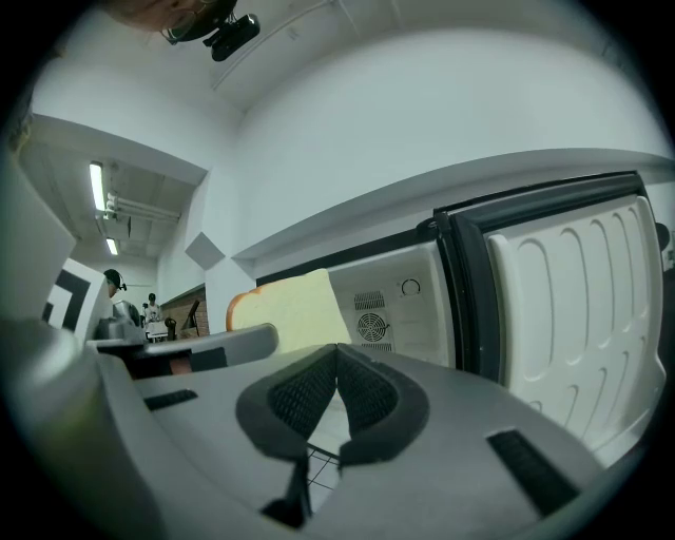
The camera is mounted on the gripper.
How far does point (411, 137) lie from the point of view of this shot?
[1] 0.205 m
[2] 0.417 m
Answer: 2
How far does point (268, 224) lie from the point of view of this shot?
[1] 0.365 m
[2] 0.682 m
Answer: 2
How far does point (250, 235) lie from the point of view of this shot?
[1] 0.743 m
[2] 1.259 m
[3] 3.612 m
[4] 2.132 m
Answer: 1
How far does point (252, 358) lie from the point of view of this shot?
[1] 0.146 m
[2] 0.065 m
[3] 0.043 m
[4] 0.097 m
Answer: 4
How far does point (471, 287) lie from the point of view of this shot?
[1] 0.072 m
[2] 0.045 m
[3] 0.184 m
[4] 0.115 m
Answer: 4
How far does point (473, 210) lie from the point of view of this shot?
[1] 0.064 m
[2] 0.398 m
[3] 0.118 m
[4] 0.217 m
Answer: 3
